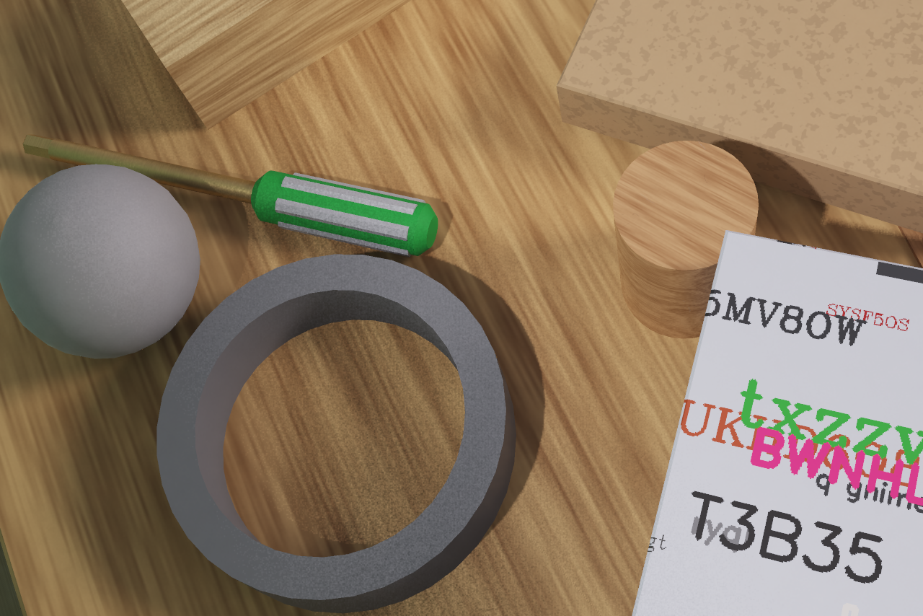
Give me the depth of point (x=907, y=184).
0.350 meters.
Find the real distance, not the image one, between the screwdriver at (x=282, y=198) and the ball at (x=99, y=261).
0.063 meters.
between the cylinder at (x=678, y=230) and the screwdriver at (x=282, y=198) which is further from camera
The screwdriver.
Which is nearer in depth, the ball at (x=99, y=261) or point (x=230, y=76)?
The ball at (x=99, y=261).
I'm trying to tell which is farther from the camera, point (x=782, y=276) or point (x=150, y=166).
Point (x=150, y=166).
